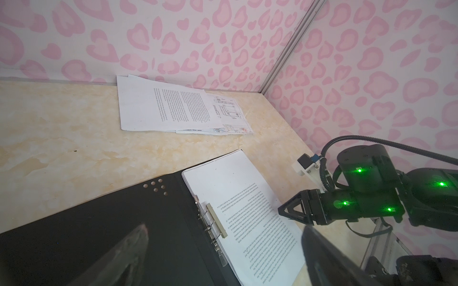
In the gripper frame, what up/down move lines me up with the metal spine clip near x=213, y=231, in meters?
You'd move 0.200 meters down.
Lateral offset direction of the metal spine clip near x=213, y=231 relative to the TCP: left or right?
Should be left.
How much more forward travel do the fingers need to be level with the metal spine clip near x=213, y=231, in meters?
0.148 meters in the pointing direction.
